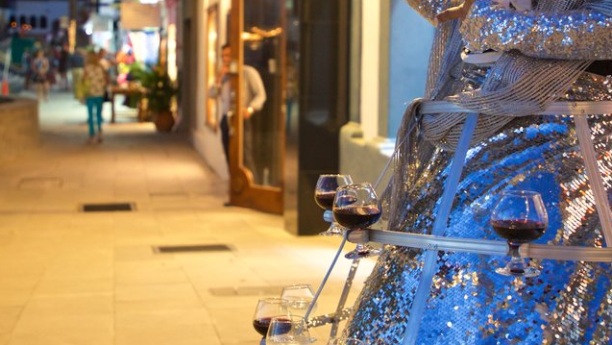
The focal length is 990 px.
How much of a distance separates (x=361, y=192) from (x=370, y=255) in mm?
163

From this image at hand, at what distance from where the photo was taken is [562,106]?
2034mm

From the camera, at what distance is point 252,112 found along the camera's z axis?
36.9ft

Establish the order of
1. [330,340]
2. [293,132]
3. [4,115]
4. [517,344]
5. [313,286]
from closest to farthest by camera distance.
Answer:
[517,344], [330,340], [313,286], [293,132], [4,115]

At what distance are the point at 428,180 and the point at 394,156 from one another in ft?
0.53

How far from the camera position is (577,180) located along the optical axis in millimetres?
2000

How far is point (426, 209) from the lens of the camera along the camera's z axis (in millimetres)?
2141

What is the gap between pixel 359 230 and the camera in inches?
83.1

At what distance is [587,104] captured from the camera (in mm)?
2040

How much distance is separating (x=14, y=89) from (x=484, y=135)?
1533 inches

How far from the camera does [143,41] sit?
108 feet

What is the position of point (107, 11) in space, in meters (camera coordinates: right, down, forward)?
(-10.04, -8.14, 49.87)

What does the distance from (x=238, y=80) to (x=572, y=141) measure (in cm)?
945

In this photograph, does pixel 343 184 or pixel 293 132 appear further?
pixel 293 132

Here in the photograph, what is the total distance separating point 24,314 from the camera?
20.2ft

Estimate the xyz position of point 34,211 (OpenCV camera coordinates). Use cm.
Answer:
(-291, 42, 1066)

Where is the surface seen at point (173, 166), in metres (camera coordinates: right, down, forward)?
(-2.04, -0.09, 15.29)

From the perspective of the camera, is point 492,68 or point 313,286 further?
point 313,286

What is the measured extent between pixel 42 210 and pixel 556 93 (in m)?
9.35

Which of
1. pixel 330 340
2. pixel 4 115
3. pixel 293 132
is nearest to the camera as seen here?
pixel 330 340

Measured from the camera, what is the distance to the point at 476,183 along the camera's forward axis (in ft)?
6.77

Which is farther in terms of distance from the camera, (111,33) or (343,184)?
(111,33)

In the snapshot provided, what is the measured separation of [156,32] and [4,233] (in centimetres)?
2263
